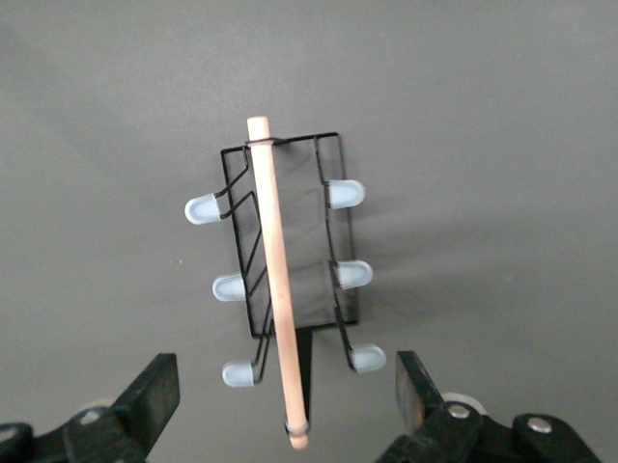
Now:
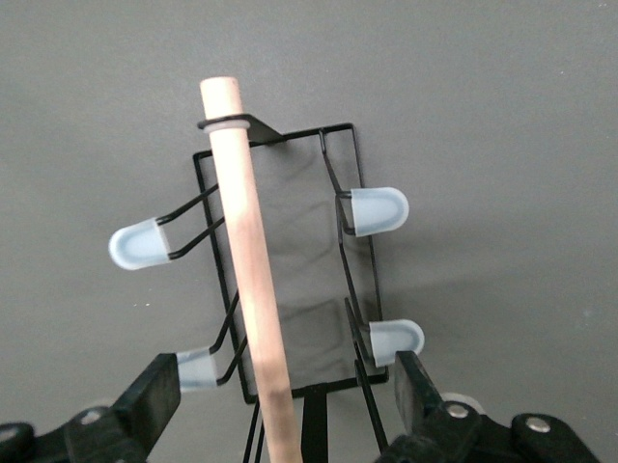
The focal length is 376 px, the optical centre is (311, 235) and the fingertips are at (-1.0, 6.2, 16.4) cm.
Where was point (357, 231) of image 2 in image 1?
[334, 207]
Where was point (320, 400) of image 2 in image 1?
[307, 336]
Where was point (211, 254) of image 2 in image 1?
[231, 225]
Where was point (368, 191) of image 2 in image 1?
[341, 182]
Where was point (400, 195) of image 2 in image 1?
[360, 186]
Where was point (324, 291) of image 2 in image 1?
[314, 256]
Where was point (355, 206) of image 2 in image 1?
[331, 191]
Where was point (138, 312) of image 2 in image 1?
[173, 267]
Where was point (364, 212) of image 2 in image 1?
[336, 195]
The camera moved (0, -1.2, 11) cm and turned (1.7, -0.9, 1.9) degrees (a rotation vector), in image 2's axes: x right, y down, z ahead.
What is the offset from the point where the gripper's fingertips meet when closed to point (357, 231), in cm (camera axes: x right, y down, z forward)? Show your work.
In image 1: (334, 207)
Lens distortion: small
With the camera's turn undone = (334, 207) rotated by (-1.7, 0.9, -1.9) degrees = (339, 217)
Parallax in x = 339 - 357 = -18 px
Pixels from centre = 339 - 311 = 28 px
Depth = (focal length × move right - pixels from centre × move ahead) / parallax = (376 × 0 - 28 × 11) / (-18) = (0 - 308) / (-18) = -308 / (-18) = 17.1 cm
Right of the camera = (x - centre x) × depth / focal length = (357 - 311) × 17.1 / 376 = 2.1 cm
Down from the camera = (y - centre y) × depth / focal length = (231 - 235) × 17.1 / 376 = -0.2 cm
From the fingertips = (right, down, depth) - fingertips = (2.1, -0.2, 17.1) - (-1.0, 6.2, 16.4) = (3.1, -6.4, 0.7) cm
Would the fingertips close on that exact spot? no
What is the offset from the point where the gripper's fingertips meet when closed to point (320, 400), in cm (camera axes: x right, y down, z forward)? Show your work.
In image 1: (307, 336)
Lens distortion: small
With the camera's turn undone = (307, 336) rotated by (-1.7, 0.9, -1.9) degrees = (316, 348)
Parallax in y = 348 - 400 = -52 px
Pixels from centre = 348 - 235 = 113 px
Depth = (focal length × move down - pixels from centre × move ahead) / parallax = (376 × (-1.2) - 113 × 11) / (-52) = (-451.2 - 1243) / (-52) = -1694.2 / (-52) = 32.6 cm
Right of the camera ≈ 0.7 cm
Down from the camera ≈ 14.4 cm
From the fingertips = (right, down, depth) - fingertips = (0.7, 14.4, 32.6) - (-1.0, 6.2, 16.4) = (1.7, 8.2, 16.2) cm
Would the fingertips close on that exact spot? no
